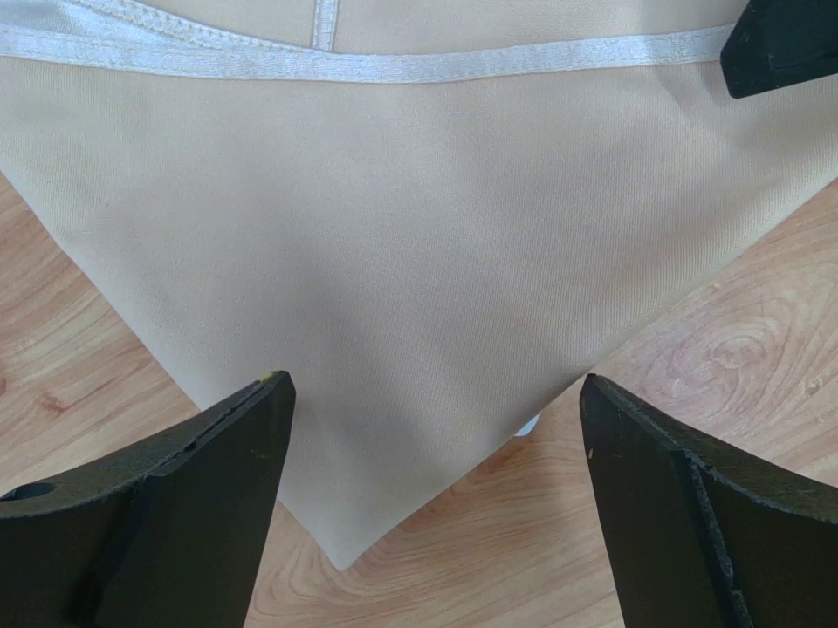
(1) Is the pointing axis of your fingers within 7.8 millimetres of the cloth located at (x=398, y=215)?
[a] Yes
[b] No
Solution: b
(2) After a 30 millimetres push forward along its pointing axis, is the end effector still shy of the cloth located at (x=398, y=215)?
[a] No
[b] Yes
Solution: b
